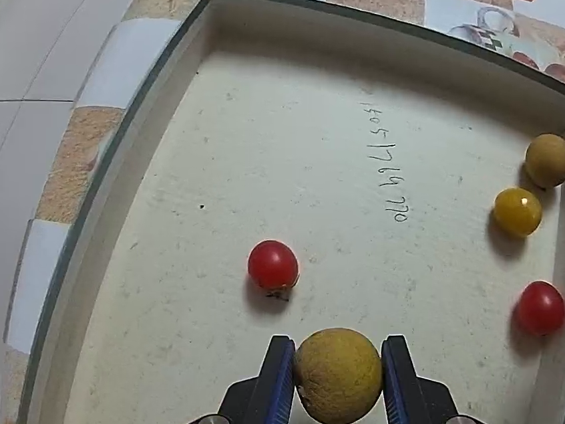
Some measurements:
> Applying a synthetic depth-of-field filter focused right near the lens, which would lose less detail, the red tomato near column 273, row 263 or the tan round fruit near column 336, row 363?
The tan round fruit.
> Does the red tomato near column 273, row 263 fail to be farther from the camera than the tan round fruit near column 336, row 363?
No.
